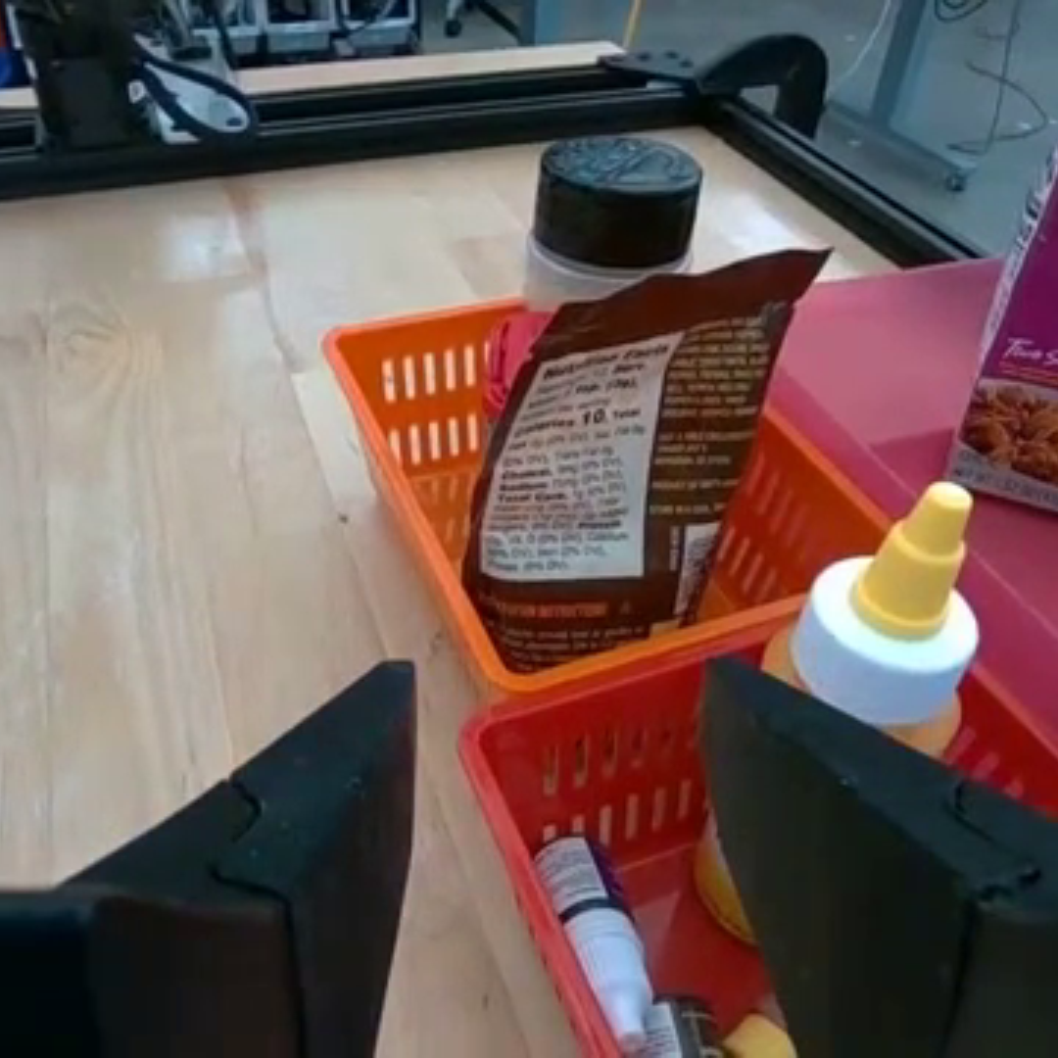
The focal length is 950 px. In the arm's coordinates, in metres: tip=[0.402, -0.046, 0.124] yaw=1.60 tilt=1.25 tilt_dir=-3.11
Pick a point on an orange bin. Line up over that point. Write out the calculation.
Orange bin: pixel (415, 415)
Going straight down, the gripper lands at: (533, 989)
Offset right in the image ≈ -0.028 m
Offset up in the image ≈ 0.199 m
Image right, in the arm's axes = (cos(yaw), sin(yaw)) = (cos(1.60), sin(1.60)) = (-0.029, 1.000)
Image up, in the arm's axes = (-sin(yaw), cos(yaw)) = (-1.000, -0.029)
Move = offset right · image right + offset up · image up = -0.028 · (-0.029, 1.000) + 0.199 · (-1.000, -0.029) = (-0.198, -0.034) m
New position = tip + move = (0.402, -0.046) + (-0.198, -0.034) = (0.204, -0.080) m
Distance to move = √((-0.198)² + (-0.034)²) = 0.201 m
Lined up to begin with (within 0.02 m)? 0.201 ≥ 0.02, so no
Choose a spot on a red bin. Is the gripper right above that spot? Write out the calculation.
Red bin: pixel (650, 777)
Going straight down, the gripper lands at: (533, 989)
Offset right in the image ≈ 0.031 m
Offset up in the image ≈ 0.059 m
Image right, in the arm's axes = (cos(yaw), sin(yaw)) = (cos(1.60), sin(1.60)) = (-0.029, 1.000)
Image up, in the arm's axes = (-sin(yaw), cos(yaw)) = (-1.000, -0.029)
Move = offset right · image right + offset up · image up = 0.031 · (-0.029, 1.000) + 0.059 · (-1.000, -0.029) = (-0.060, 0.029) m
New position = tip + move = (0.402, -0.046) + (-0.060, 0.029) = (0.342, -0.017) m
Distance to move = √((-0.060)² + 0.029²) = 0.067 m
Lined up (within 0.02 m)? 0.067 ≥ 0.02, so no
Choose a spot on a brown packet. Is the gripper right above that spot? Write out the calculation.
Brown packet: pixel (621, 454)
Going straight down, the gripper lands at: (533, 989)
Offset right in the image ≈ 0.025 m
Offset up in the image ≈ 0.104 m
Image right, in the arm's axes = (cos(yaw), sin(yaw)) = (cos(1.60), sin(1.60)) = (-0.029, 1.000)
Image up, in the arm's axes = (-sin(yaw), cos(yaw)) = (-1.000, -0.029)
Move = offset right · image right + offset up · image up = 0.025 · (-0.029, 1.000) + 0.104 · (-1.000, -0.029) = (-0.105, 0.022) m
New position = tip + move = (0.402, -0.046) + (-0.105, 0.022) = (0.297, -0.024) m
Distance to move = √((-0.105)² + 0.022²) = 0.107 m
Lined up (within 0.02 m)? 0.107 ≥ 0.02, so no
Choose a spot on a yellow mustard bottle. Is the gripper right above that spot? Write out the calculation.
Yellow mustard bottle: pixel (877, 630)
Going straight down, the gripper lands at: (533, 989)
Offset right in the image ≈ 0.056 m
Offset up in the image ≈ 0.035 m
Image right, in the arm's axes = (cos(yaw), sin(yaw)) = (cos(1.60), sin(1.60)) = (-0.029, 1.000)
Image up, in the arm's axes = (-sin(yaw), cos(yaw)) = (-1.000, -0.029)
Move = offset right · image right + offset up · image up = 0.056 · (-0.029, 1.000) + 0.035 · (-1.000, -0.029) = (-0.037, 0.055) m
New position = tip + move = (0.402, -0.046) + (-0.037, 0.055) = (0.365, 0.009) m
Distance to move = √((-0.037)² + 0.055²) = 0.066 m
Lined up (within 0.02 m)? 0.066 ≥ 0.02, so no
